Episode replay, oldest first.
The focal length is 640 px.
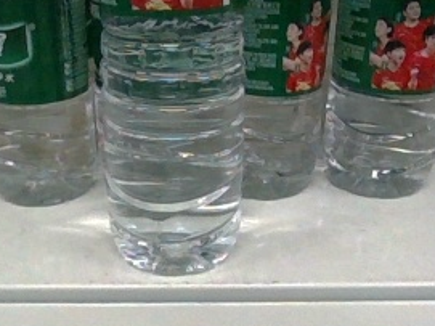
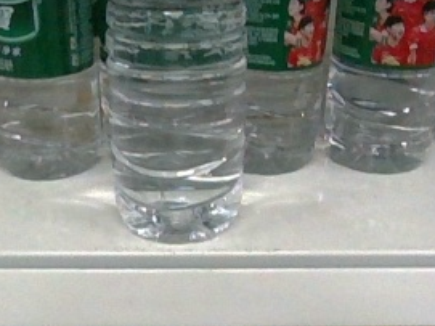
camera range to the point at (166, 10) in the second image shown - 25.0 centimetres
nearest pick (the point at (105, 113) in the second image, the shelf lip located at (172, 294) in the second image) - the shelf lip located at (172, 294) in the second image
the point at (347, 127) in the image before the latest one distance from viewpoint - 36.0 centimetres
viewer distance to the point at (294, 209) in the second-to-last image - 35.4 centimetres
